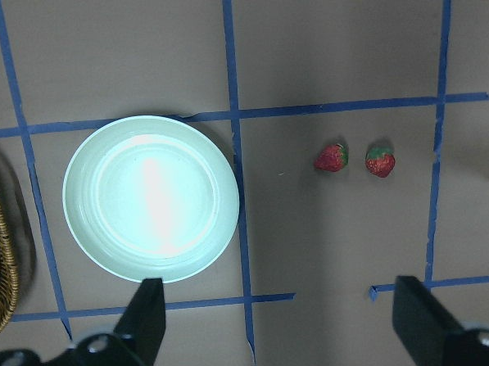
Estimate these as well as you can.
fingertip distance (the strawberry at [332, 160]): 11.4 inches.
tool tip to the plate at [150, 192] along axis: 11.3 inches.
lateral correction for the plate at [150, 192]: Left: 5.3 inches.
